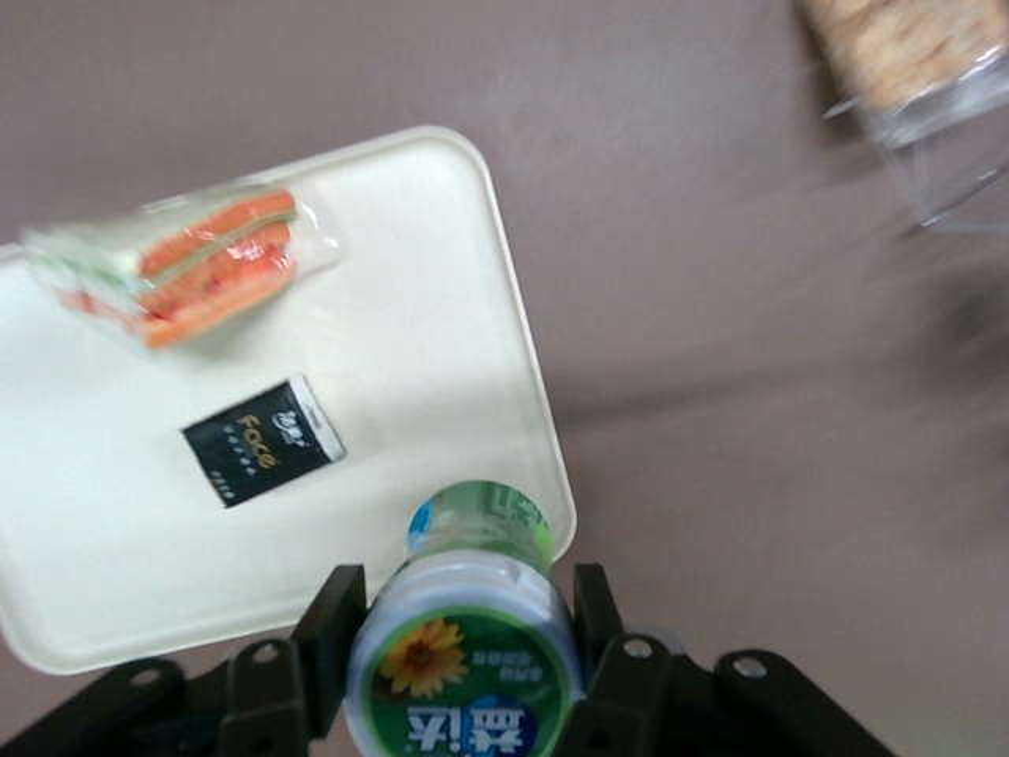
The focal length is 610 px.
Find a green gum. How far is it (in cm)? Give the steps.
Location: (462, 631)
Edge pixels: (366, 619), (569, 619)
Size in pixels = 569 - 366 = 203 px
Real size ≈ 4.7 cm
Depth = focal length · real size / size in pixels = 610 · 4.7 / 203 = 14.1 cm
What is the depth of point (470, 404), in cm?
36.7
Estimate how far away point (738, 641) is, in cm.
39.5
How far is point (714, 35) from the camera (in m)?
0.33
